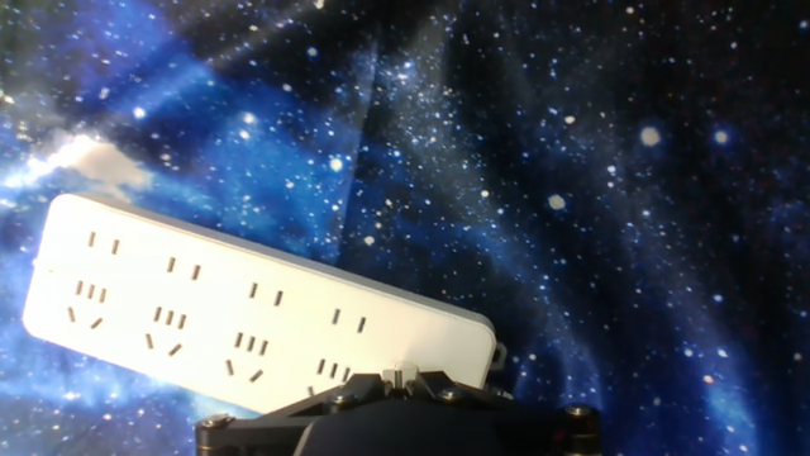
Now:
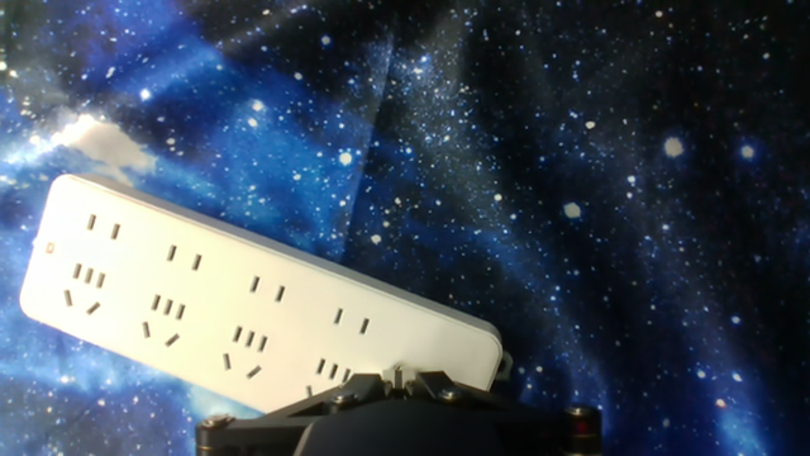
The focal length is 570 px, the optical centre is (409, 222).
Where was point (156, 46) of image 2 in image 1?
[148, 66]
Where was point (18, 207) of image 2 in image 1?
[18, 229]
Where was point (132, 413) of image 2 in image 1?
[138, 425]
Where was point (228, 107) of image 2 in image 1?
[220, 120]
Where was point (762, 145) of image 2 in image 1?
[735, 130]
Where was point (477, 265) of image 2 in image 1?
[468, 260]
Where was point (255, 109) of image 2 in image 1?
[246, 122]
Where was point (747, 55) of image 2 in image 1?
[716, 45]
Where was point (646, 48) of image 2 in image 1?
[619, 44]
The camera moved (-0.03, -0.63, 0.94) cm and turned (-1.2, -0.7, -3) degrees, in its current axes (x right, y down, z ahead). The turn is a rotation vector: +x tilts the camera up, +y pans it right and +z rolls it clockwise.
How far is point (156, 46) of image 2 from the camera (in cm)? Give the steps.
Same point in image 1: (148, 66)
Lens distortion: small
With the camera's turn undone = (148, 66) rotated by (1.2, 0.7, 3) degrees = (164, 41)
Disparity in x = 164 - 156 = 8 px, too small to triangulate
Depth: about 29.0 cm
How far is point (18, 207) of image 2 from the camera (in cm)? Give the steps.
Same point in image 1: (18, 229)
Lens distortion: small
With the camera's turn undone = (18, 229) rotated by (1.2, 0.7, 3) degrees = (29, 197)
Disparity in x = 29 - 18 = 11 px
Pixels from centre = 29 - 409 = -380 px
Depth = (focal length * move right - pixels from centre * move ahead) / disparity = (570 * (-0.03) - (-380) * 0.94) / 11 = (-17.1 - (-357.2)) / 11 = 340.1 / 11 = 30.9 cm
